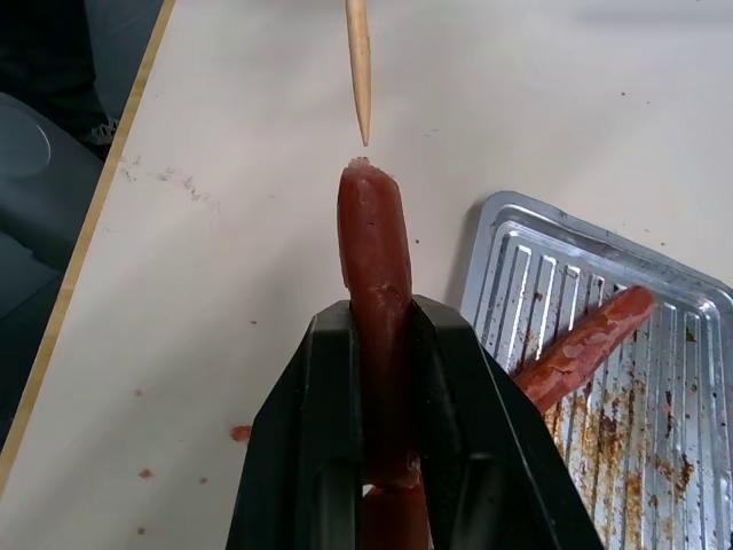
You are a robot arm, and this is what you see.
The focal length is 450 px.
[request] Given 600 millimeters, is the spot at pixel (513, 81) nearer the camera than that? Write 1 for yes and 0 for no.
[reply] 1
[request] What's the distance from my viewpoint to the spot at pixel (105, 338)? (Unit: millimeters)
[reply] 181 millimeters
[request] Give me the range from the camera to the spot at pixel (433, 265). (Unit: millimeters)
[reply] 213 millimeters
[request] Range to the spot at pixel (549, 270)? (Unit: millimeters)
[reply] 214 millimeters
